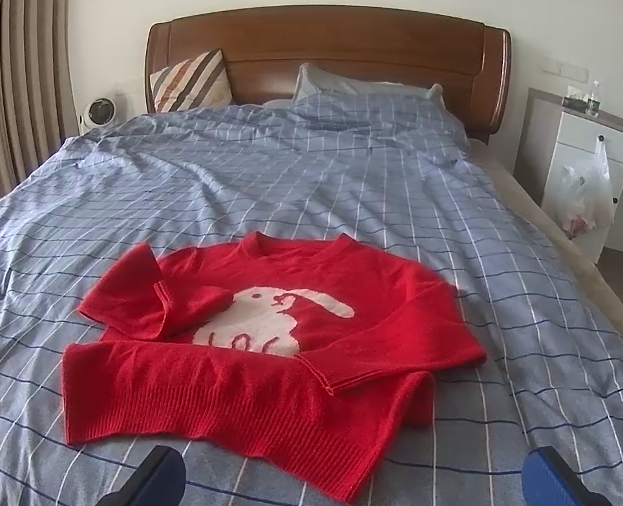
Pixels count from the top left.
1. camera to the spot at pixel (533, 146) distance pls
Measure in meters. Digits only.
1.635
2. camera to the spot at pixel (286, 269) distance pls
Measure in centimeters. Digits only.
51.2
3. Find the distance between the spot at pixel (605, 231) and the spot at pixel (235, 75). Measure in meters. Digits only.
1.872
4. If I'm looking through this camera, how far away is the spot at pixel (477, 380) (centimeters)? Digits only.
34.4
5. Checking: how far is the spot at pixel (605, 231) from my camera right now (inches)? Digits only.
57.5
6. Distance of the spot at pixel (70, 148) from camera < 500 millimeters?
No
